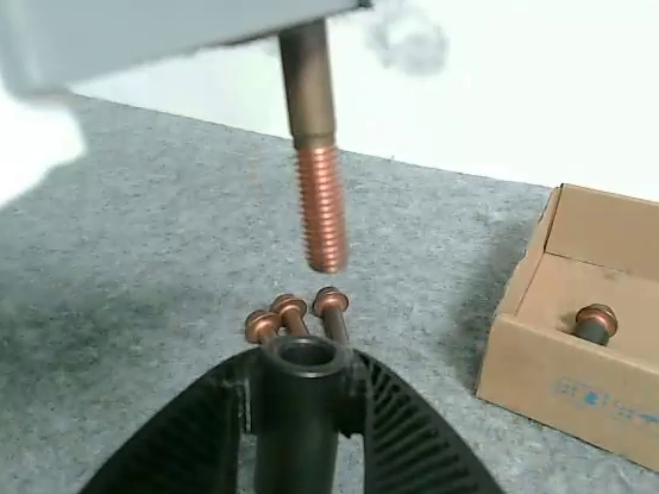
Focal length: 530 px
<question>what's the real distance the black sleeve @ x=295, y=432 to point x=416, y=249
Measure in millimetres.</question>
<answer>274</answer>
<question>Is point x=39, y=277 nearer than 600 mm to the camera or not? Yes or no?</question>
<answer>Yes.</answer>
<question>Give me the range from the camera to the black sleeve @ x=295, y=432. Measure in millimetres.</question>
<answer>107</answer>
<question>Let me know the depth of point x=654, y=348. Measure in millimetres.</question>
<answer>287</answer>
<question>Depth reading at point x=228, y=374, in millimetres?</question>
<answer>106</answer>
